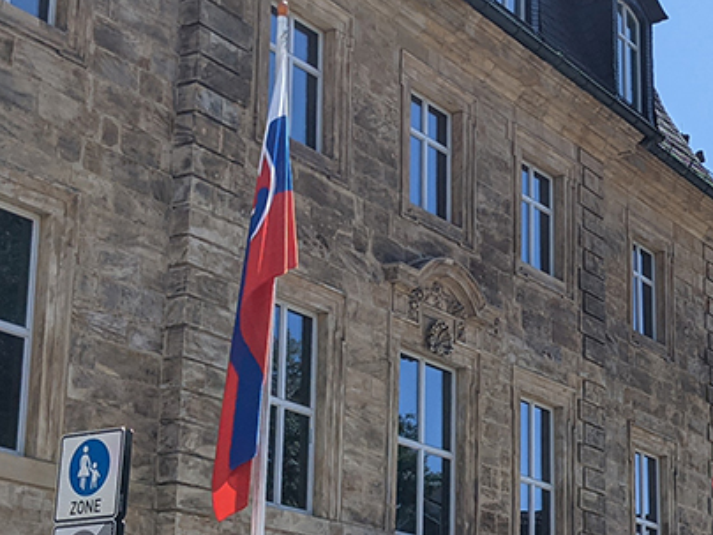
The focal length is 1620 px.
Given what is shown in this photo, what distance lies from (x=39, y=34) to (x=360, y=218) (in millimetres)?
4588

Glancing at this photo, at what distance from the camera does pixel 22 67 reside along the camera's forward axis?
49.2 feet

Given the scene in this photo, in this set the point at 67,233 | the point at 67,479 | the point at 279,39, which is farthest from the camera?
the point at 67,233

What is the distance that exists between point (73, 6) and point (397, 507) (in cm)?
656

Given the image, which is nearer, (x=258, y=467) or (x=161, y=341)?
(x=258, y=467)

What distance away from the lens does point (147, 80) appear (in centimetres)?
1632

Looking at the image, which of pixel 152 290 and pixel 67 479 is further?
pixel 152 290

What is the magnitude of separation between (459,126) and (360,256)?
343cm

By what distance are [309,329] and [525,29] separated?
6.13m

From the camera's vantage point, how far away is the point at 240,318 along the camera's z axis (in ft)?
36.9

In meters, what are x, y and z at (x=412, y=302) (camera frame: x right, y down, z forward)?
(0.65, 0.41, 19.11)

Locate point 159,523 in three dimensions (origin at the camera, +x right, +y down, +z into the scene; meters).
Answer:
(-1.79, 2.37, 15.34)

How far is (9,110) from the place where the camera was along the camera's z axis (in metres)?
14.8

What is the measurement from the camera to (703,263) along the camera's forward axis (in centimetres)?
2723

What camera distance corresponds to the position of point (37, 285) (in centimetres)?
1485

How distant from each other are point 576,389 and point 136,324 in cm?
825

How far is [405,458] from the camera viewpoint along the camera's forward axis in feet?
62.0

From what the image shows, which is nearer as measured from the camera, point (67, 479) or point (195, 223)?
point (67, 479)

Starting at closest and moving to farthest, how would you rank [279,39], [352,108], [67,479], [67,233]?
[67,479] → [279,39] → [67,233] → [352,108]

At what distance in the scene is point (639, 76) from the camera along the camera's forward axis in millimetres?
26109

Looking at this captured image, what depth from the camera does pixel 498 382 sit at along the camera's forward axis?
806 inches

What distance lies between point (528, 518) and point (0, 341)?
871cm

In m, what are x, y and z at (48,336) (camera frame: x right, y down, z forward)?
(-2.64, 0.61, 14.73)
